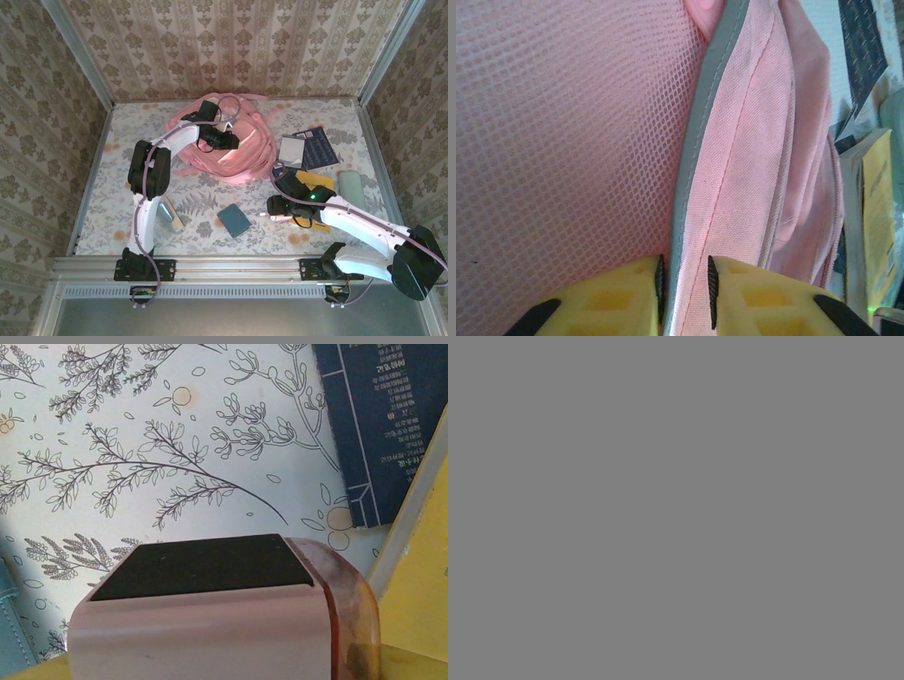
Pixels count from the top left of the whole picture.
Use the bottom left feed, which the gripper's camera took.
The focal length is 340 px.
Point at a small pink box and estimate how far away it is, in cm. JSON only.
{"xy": [213, 627], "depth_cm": 5.7}
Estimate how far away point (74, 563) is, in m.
0.172
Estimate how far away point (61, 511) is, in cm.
17.2
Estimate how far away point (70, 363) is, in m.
0.168
